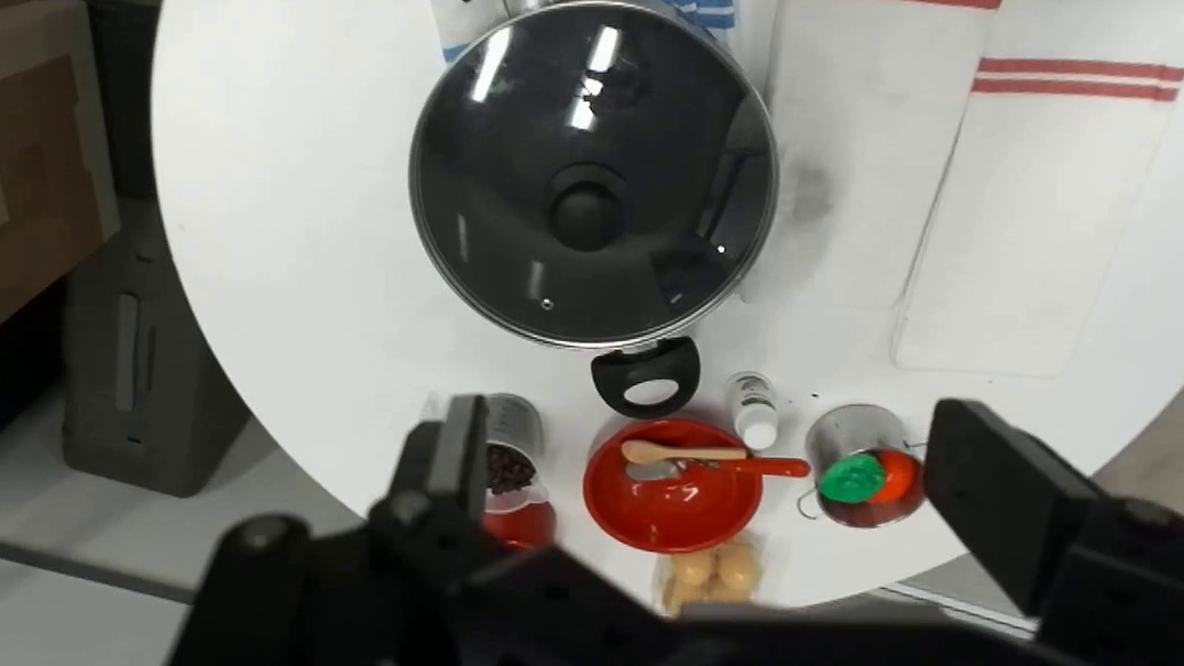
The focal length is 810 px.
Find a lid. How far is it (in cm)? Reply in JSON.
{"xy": [507, 222], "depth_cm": 55.7}
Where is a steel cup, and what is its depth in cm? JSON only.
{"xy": [843, 432], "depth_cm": 73.7}
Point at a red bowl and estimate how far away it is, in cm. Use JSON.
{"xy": [672, 509], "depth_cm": 80.5}
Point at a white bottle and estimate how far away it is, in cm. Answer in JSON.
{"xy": [753, 399], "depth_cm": 71.7}
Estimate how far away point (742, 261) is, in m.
0.56
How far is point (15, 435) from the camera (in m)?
1.30
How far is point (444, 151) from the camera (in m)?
0.54
